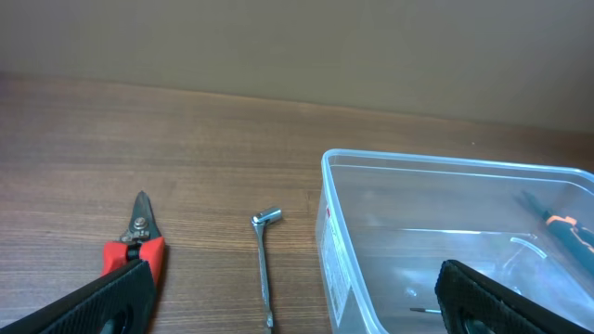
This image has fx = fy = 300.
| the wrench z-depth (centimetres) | 32.7 |
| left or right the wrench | left |
